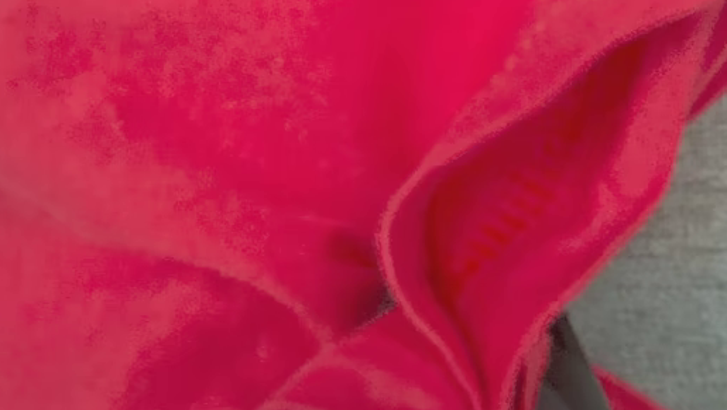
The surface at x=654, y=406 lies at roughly 86 millimeters from the camera.
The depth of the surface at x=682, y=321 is 86 millimeters.
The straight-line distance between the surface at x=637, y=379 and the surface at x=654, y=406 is 4 millimeters.
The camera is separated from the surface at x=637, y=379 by 89 millimeters.
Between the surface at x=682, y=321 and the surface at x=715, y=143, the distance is 23 millimeters.
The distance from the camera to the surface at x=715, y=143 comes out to 82 millimeters.
